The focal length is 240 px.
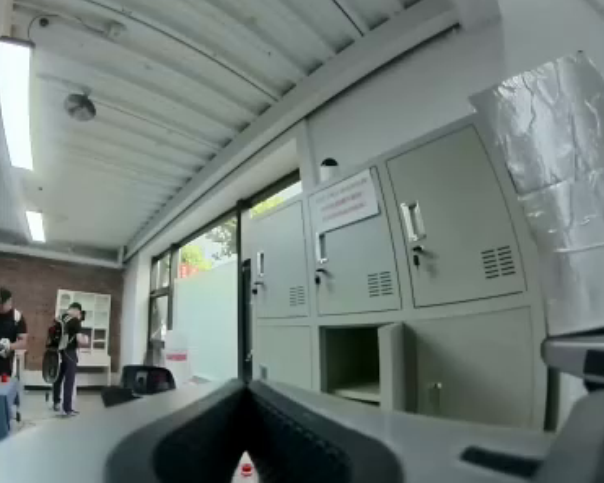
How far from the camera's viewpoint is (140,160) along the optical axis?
6.378 feet

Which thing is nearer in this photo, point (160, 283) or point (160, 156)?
point (160, 156)

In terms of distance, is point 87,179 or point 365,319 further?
point 87,179

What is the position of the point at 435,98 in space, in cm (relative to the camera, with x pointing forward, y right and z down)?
(110.1, 67.8, -70.0)

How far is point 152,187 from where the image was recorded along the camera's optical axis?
239.4cm

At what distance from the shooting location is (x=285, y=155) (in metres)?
1.822

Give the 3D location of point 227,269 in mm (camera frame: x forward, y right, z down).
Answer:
(2409, -759, 282)

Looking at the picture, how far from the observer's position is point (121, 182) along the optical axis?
7.172ft

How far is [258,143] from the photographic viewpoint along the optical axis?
179.9 centimetres

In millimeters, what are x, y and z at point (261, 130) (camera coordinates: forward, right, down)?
(1722, -277, -821)

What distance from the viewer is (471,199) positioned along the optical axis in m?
0.550

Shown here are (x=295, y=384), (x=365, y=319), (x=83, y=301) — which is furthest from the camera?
(x=83, y=301)

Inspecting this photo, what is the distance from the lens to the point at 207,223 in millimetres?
2793

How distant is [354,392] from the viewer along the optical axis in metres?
0.670

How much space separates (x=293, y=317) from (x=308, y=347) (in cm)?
11.2

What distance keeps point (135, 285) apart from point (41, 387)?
2.550 meters

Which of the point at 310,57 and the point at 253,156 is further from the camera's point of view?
the point at 253,156

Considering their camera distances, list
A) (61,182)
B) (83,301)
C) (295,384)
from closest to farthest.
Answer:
(295,384), (61,182), (83,301)

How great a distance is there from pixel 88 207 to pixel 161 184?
1252 mm

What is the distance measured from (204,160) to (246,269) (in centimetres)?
111.6

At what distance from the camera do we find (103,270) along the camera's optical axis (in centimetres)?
365.6

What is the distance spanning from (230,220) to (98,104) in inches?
64.48

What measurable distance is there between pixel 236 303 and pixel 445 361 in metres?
1.974
